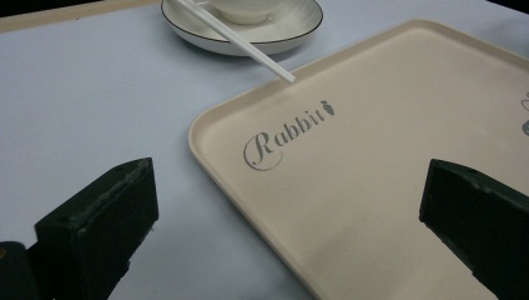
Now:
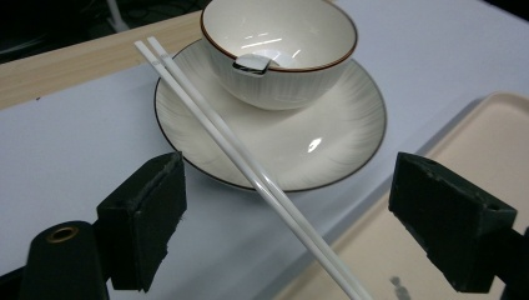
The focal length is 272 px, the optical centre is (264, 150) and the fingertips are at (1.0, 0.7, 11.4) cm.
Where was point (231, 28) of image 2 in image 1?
out of view
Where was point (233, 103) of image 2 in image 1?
[216, 14]
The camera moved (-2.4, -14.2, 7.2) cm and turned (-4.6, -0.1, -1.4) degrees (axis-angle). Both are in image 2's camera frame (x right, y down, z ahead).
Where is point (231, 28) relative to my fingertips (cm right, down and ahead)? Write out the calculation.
Match in image 1: out of view, so can't triangulate
Depth by eye: about 22.2 cm
Right of the camera = (x - centre x) * depth / focal length = (231 - 264) * 22.2 / 272 = -2.7 cm
Down from the camera = (y - centre y) * depth / focal length = (28 - 150) * 22.2 / 272 = -10.0 cm
From the fingertips = (right, down, depth) - fingertips = (-2.7, -10.0, 22.2) - (1.0, 0.7, 11.4) = (-3.7, -10.7, 10.8) cm
Between the fingers? no
